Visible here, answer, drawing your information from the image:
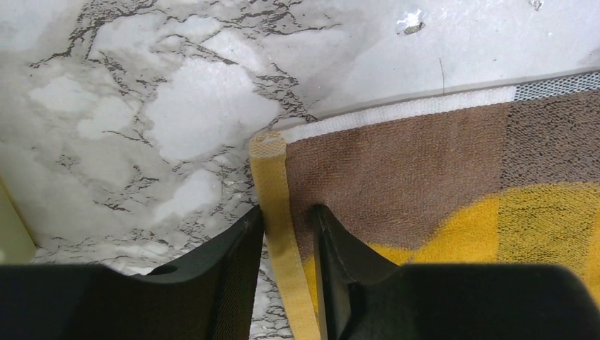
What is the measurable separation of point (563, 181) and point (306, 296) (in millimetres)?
141

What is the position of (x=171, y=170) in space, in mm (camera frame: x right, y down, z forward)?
(-61, -2, 143)

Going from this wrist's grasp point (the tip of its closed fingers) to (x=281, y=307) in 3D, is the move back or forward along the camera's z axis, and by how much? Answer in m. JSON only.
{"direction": "forward", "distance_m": 0.028}

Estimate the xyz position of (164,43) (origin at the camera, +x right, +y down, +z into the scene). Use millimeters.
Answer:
(-55, -52, 121)

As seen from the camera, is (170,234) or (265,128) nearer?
(265,128)

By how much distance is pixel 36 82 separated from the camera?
127 millimetres

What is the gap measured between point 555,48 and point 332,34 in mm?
90

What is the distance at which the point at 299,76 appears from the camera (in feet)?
0.415

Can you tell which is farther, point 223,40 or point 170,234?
point 170,234

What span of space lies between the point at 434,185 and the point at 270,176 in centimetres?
7.8

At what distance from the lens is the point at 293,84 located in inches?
5.03

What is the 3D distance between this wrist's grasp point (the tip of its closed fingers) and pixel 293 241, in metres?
0.016

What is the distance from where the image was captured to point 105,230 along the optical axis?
0.513 ft

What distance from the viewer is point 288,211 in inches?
5.83

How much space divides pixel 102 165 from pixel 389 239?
0.472ft

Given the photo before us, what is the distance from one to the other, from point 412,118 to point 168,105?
106mm

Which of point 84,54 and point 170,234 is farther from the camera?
point 170,234

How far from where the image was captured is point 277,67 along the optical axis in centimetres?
12.5

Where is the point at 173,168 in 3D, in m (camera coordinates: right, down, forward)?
(-0.060, -0.003, 0.143)

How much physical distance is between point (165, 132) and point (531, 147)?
0.545 ft

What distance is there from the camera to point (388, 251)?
16.0cm

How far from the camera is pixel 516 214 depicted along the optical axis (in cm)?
15.2

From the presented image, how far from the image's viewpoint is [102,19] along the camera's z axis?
4.63 inches

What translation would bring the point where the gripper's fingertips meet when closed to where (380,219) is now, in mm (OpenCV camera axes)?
(46, 4, 4)

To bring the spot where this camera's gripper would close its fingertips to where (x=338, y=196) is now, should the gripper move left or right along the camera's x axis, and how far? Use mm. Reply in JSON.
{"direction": "right", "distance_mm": 25}
